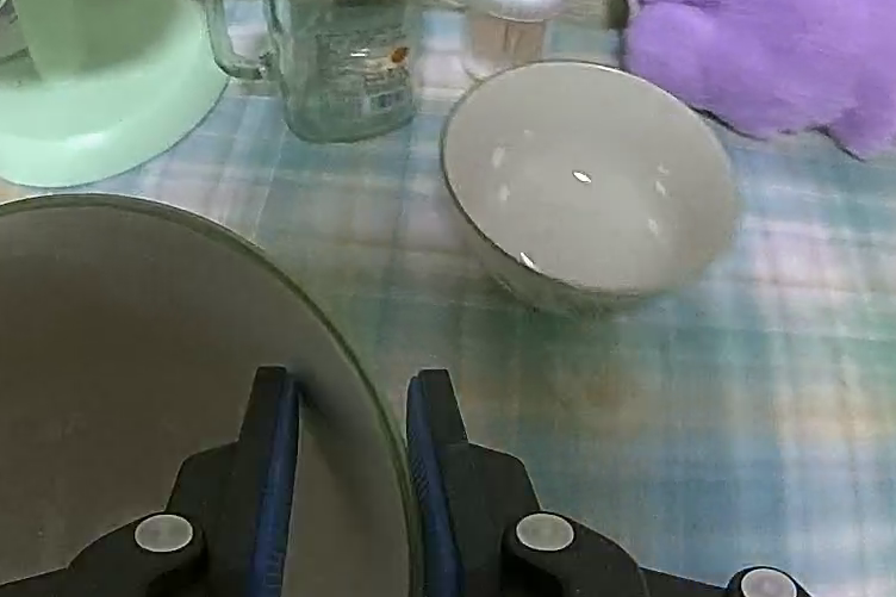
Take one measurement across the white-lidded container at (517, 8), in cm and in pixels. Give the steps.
Actual span: about 4.7 cm
Endpoints: (469, 5), (558, 11)
Span in the image = sqrt((558 - 469)^2 + (11 - 5)^2) = 89 px
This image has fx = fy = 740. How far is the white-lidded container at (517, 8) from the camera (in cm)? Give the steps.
Depth = focal length * actual span / span in the image = 740 * 4.7 / 89 = 39.1 cm
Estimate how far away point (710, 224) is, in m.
0.271
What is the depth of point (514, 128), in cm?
32.0
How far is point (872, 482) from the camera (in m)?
0.252
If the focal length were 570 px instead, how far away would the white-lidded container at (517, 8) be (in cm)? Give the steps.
Depth = focal length * actual span / span in the image = 570 * 4.7 / 89 = 30.1 cm
